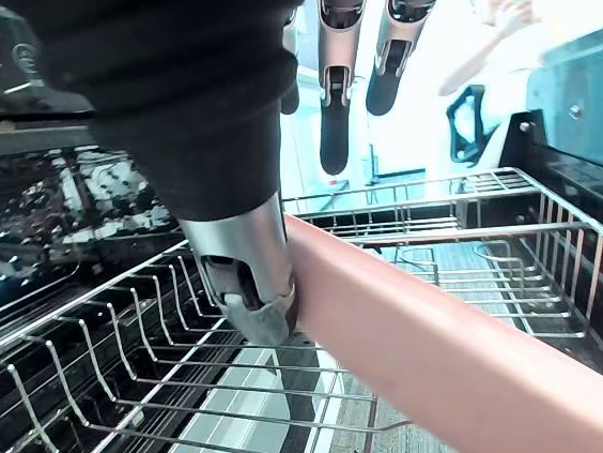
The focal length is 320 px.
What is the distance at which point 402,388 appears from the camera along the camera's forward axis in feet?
0.330

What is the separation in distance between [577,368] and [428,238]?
0.068 meters

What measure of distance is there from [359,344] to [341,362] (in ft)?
0.037

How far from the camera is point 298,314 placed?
0.380 ft

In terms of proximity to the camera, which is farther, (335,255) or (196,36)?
(335,255)

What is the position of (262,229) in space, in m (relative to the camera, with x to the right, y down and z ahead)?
(-0.010, 0.001, 0.085)

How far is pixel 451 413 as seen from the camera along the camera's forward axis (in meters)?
0.097

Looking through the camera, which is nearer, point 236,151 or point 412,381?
point 236,151

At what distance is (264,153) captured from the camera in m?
0.069

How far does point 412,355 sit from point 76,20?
0.112 meters

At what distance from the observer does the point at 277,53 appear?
0.215 feet

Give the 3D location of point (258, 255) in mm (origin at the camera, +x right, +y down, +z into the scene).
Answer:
(-12, 8, 89)

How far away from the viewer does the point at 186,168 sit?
6.2 centimetres

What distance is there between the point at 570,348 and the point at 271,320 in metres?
0.240

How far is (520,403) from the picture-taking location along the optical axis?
90 millimetres

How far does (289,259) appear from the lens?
0.342 feet

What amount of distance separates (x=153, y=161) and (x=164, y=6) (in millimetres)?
28

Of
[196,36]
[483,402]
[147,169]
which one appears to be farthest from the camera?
[483,402]

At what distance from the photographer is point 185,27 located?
0.046m

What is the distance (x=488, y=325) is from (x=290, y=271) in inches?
2.48

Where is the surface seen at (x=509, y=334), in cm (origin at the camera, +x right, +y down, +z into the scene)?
(6.3, 3.3, 10.0)

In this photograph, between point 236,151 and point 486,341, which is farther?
point 486,341

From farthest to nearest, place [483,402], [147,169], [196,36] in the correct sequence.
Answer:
[483,402] → [147,169] → [196,36]
